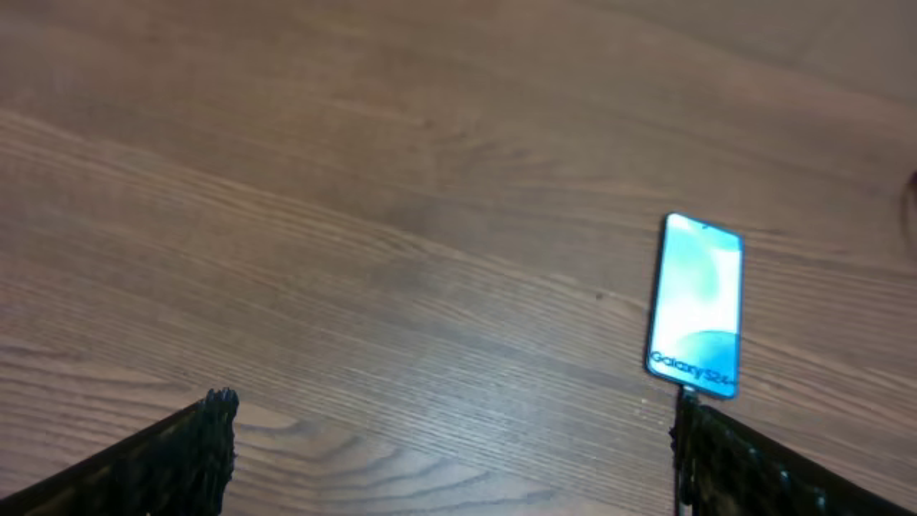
Operator: the depth at the phone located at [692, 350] (cm)? Format: JSON
Robot: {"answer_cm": 37.3}
Operator: How big is the sideways gap from the hand to the phone, and which way (cm)? Format: JSON Use signs: + is right.
Robot: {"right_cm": 18.8}
